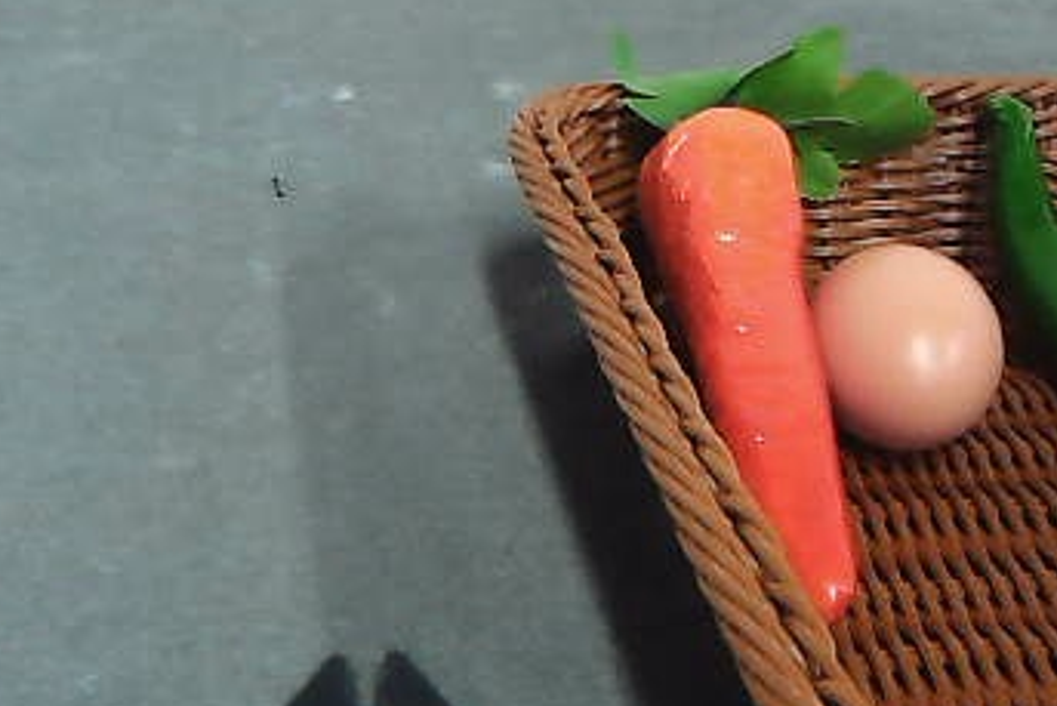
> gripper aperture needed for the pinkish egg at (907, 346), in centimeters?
4.1 cm wide.
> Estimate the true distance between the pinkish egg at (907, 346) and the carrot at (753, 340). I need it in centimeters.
My estimate is 3.6 cm.
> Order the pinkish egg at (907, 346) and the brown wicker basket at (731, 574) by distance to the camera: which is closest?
That would be the brown wicker basket.
